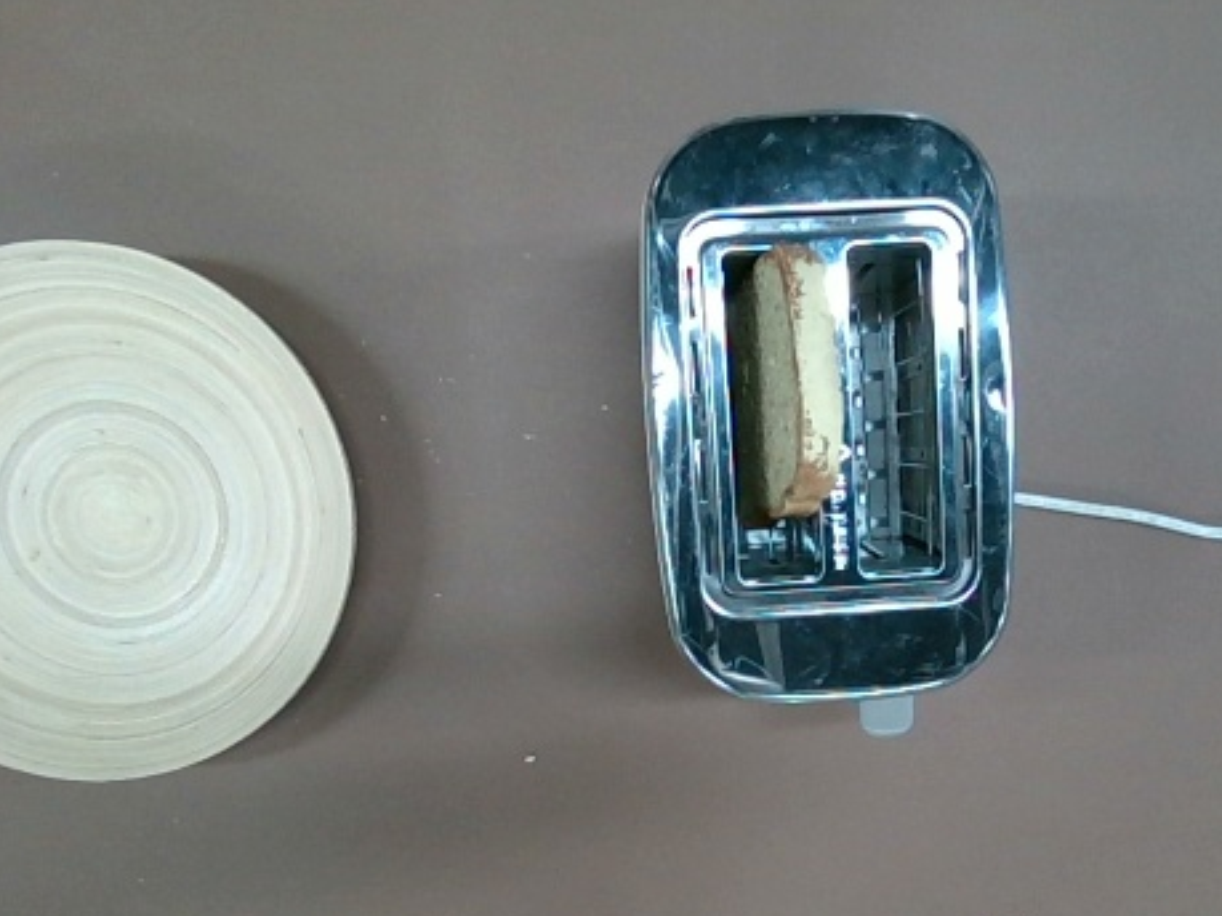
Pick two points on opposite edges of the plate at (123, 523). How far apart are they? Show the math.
Real size ≈ 30.0 cm
Edges: (123, 248), (123, 778)
Apparent size = 778 - 248 = 530 px
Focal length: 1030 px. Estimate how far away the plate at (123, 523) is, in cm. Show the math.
Depth = focal length * real size / apparent size = 1030 * 30.0 / 530 = 58.3 cm
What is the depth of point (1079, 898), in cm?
65.0
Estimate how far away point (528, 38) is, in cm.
58.1
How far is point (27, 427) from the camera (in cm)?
58.9
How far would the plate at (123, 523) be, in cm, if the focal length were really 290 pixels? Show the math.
Depth = focal length * real size / apparent size = 290 * 30.0 / 530 = 16.4 cm
